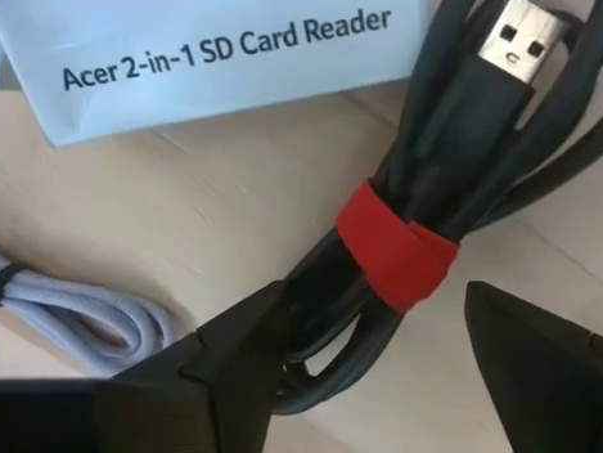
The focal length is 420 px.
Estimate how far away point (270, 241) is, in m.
0.122
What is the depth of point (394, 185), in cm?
9.0
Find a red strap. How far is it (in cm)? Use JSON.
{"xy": [396, 247], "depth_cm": 8.7}
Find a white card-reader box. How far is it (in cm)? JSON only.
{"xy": [205, 48], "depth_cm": 8.2}
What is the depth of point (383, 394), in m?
0.136
